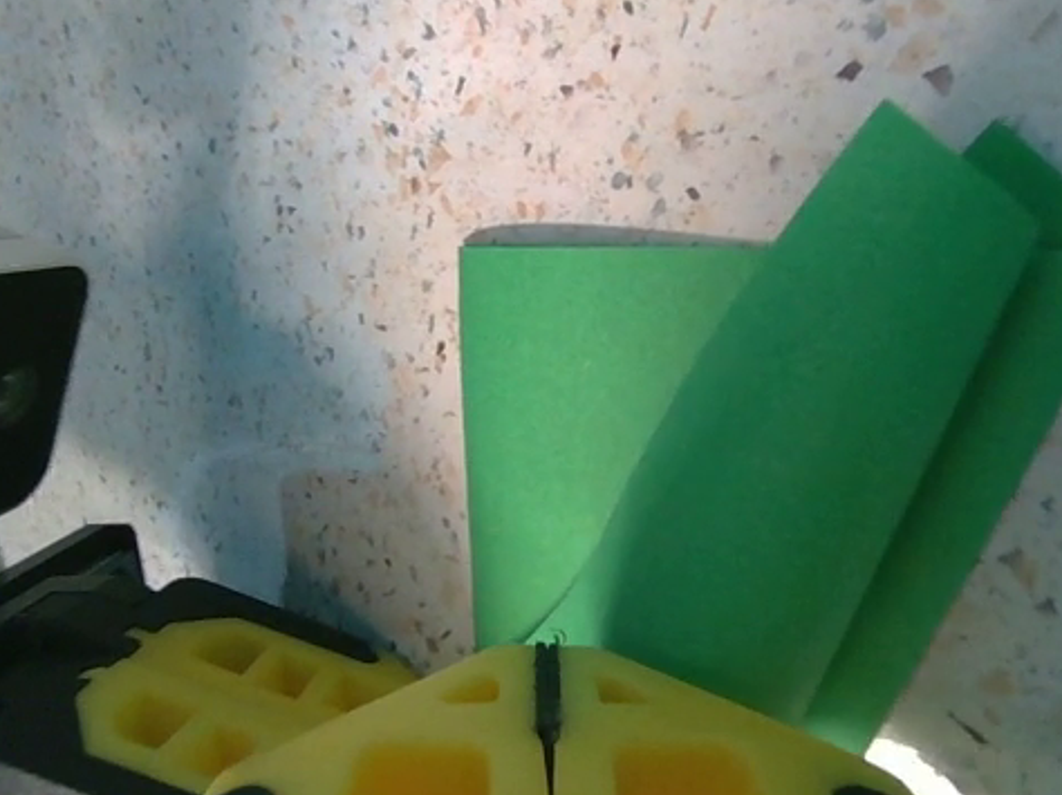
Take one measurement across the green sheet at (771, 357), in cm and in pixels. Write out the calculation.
Actual size ≈ 4.6 cm
Edge pixels: (682, 676), (820, 182)
Size in the image = √((820 - 682)² + (676 - 182)²) = 513 px
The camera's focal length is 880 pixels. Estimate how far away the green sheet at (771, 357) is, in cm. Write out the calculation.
Depth = focal length × actual size / size in the image = 880 × 4.6 / 513 = 7.9 cm
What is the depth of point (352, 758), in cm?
6.8
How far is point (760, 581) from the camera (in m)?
0.075
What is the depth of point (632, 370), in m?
0.103
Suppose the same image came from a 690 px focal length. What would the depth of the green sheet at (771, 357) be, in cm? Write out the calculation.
Depth = focal length × actual size / size in the image = 690 × 4.6 / 513 = 6.2 cm
